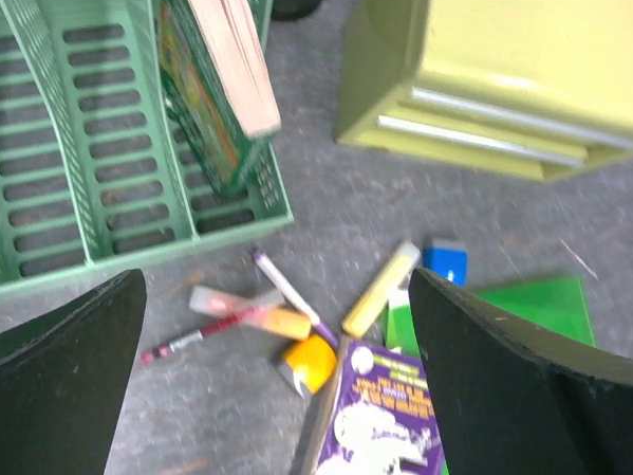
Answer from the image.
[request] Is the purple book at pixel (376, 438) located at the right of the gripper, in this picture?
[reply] Yes.
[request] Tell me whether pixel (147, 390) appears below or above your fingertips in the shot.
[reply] Below.
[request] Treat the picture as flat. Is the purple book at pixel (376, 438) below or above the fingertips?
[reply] Below.
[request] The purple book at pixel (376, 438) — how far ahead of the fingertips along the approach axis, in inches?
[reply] 1.4 inches.
